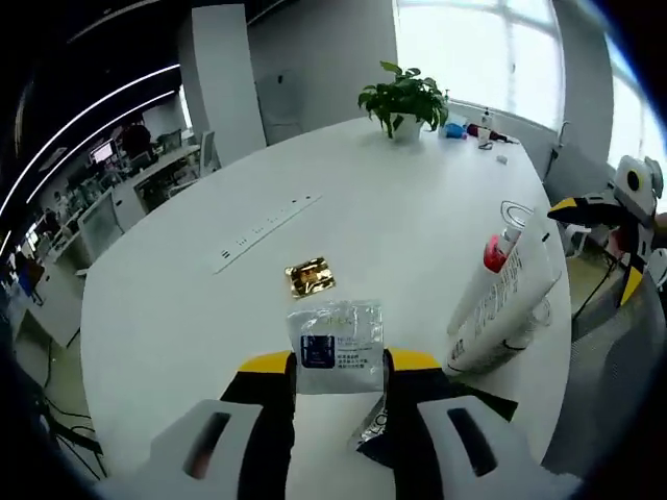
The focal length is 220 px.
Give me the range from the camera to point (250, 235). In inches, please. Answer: The camera is 16.5 in from point (250, 235).
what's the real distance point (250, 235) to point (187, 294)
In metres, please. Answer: Approximately 0.172 m.
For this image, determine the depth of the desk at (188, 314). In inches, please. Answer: Depth: 11.3 in.
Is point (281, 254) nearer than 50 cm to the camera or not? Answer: Yes
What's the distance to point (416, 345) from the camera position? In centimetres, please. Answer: The camera is 22.9 cm from point (416, 345).
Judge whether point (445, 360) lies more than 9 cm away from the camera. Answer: Yes
